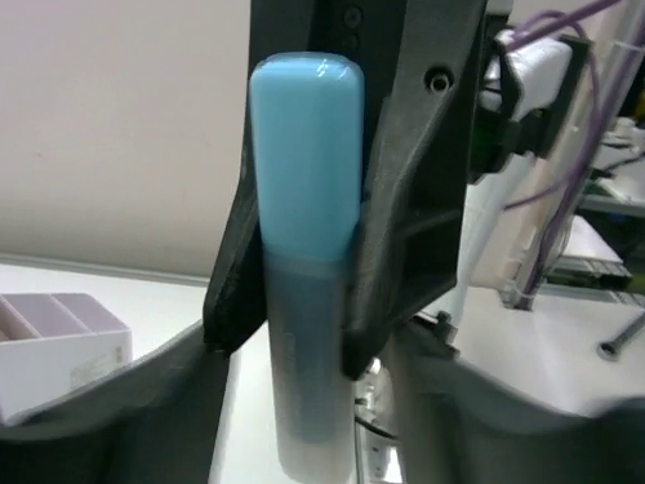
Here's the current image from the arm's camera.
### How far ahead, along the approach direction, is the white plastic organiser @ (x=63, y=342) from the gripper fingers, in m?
Close to 0.178m.

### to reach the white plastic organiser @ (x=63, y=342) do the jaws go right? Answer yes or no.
no

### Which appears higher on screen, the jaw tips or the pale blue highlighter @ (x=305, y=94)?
The pale blue highlighter @ (x=305, y=94) is higher in the photo.

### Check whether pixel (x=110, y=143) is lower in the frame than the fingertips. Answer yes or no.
No.

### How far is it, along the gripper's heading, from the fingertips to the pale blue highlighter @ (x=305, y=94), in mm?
The pale blue highlighter @ (x=305, y=94): 5mm.

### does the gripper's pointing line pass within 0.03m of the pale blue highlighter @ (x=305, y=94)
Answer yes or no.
no

